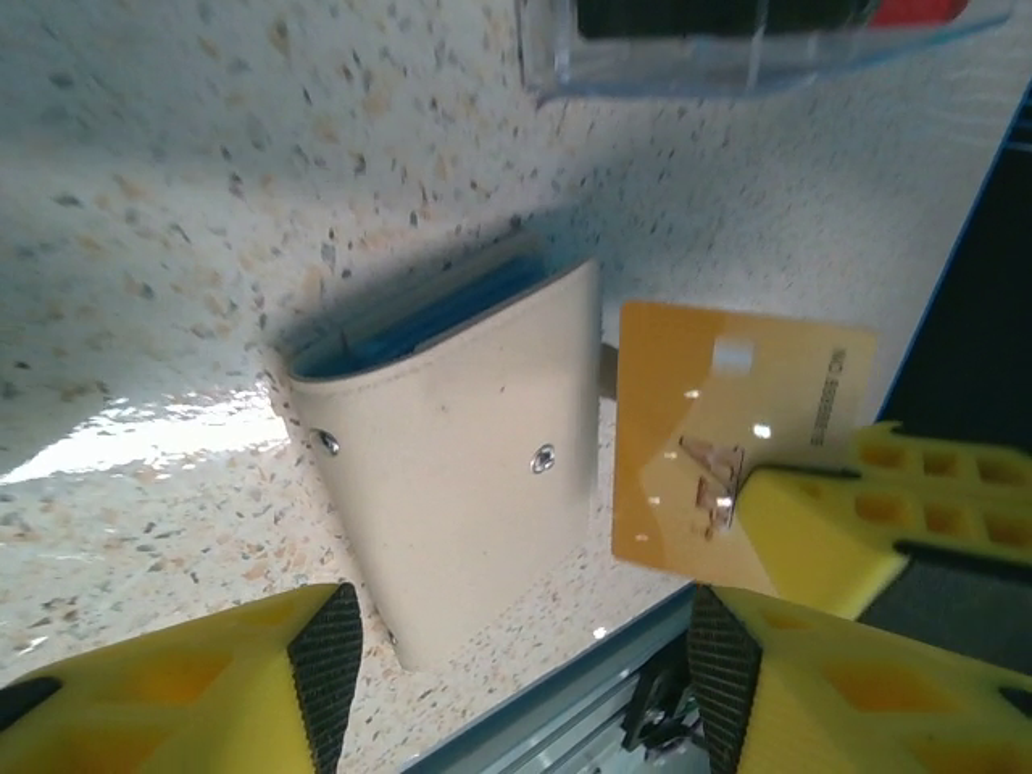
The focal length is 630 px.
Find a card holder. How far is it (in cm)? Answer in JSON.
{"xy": [457, 444], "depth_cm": 14.4}
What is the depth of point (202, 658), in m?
0.07
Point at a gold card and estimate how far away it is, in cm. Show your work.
Pixel: (726, 394)
Edge pixels: (616, 435), (844, 464)
Span in the image = sqrt((844 - 616)^2 + (464 - 435)^2) = 230 px
True span ≈ 5.4 cm
Distance = focal length * true span / span in the image = 630 * 5.4 / 230 = 14.8 cm
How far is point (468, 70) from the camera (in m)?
0.13
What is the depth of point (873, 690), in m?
0.07
